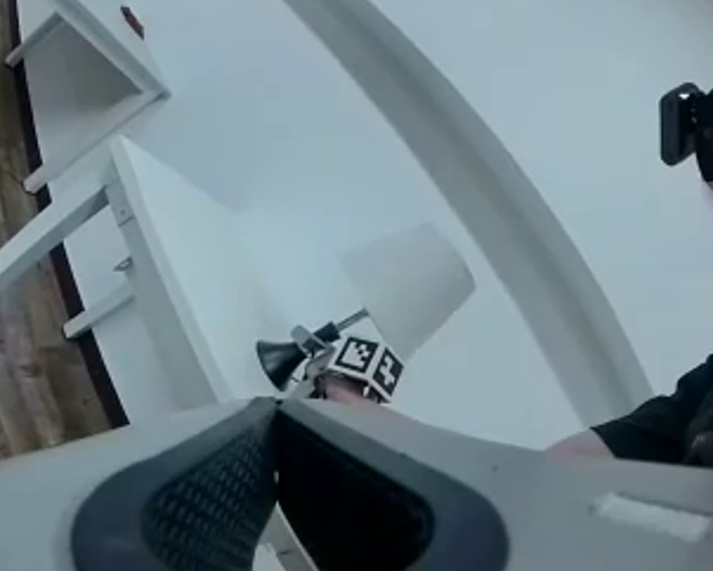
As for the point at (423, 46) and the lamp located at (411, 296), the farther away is the point at (423, 46).
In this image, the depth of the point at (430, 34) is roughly 0.905m.
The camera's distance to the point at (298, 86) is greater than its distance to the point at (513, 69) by 0.166m.
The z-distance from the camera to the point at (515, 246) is 1.017m.
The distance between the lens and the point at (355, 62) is 1.066m.
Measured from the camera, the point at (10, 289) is 0.797m away.
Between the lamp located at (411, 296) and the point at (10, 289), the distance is 1.168m.
